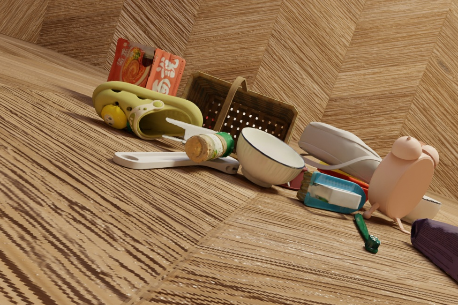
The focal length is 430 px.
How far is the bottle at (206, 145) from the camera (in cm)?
64.4
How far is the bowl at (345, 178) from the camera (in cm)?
86.8
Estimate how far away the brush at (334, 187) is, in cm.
70.5
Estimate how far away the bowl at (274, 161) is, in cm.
70.7
